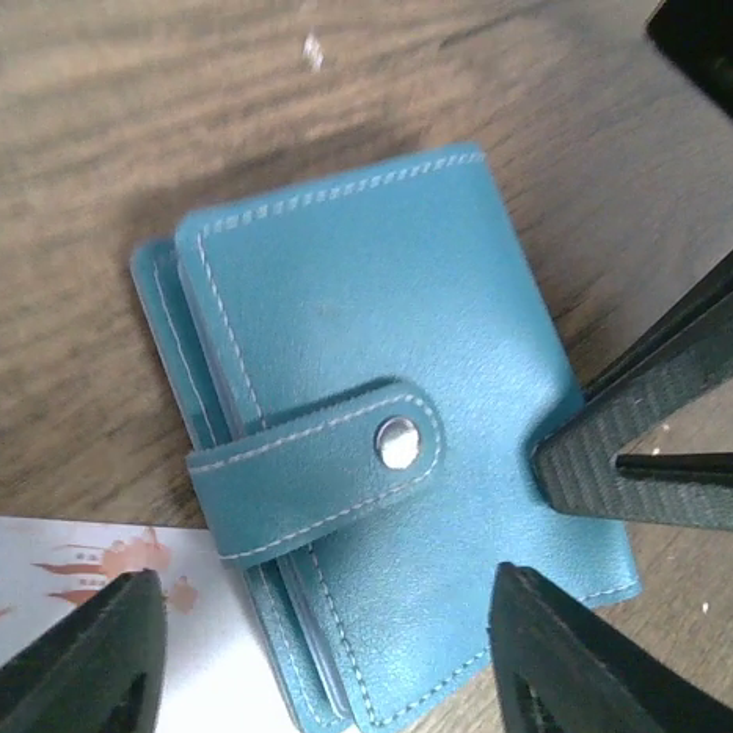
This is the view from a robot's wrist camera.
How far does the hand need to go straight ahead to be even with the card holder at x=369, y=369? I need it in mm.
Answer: 35
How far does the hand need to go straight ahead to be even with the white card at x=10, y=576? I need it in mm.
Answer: 9
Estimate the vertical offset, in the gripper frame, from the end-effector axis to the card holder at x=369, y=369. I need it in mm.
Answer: 24 up
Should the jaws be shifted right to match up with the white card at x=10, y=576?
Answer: No.
